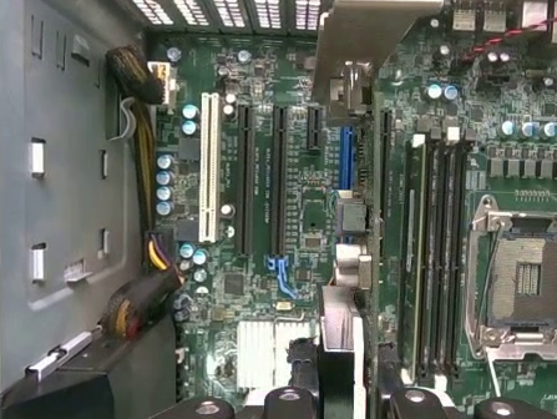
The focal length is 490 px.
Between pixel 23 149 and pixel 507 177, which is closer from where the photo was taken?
pixel 23 149

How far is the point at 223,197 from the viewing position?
297 mm

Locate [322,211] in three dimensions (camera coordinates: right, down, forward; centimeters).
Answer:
(2.7, 0.1, 29.7)

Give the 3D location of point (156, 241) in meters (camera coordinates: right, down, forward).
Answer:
(-0.067, 0.018, 0.275)

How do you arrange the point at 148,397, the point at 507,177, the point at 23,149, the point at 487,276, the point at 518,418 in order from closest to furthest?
the point at 518,418 → the point at 23,149 → the point at 148,397 → the point at 487,276 → the point at 507,177

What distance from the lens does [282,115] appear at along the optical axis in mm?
295

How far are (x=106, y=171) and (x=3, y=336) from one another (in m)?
0.102

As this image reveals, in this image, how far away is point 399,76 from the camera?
0.958ft

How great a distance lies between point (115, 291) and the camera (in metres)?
0.258

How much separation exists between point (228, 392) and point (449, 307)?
0.478 ft

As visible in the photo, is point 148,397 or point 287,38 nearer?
point 148,397

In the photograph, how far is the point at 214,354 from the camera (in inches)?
11.93

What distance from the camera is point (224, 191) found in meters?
0.297

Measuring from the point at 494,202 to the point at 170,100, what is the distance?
20.3 centimetres

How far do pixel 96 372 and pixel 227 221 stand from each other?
12.8cm

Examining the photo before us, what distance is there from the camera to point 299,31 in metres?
0.286

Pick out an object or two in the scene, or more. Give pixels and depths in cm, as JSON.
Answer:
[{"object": "motherboard", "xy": [267, 223], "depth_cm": 29.9}]

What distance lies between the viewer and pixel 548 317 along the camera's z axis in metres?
0.292
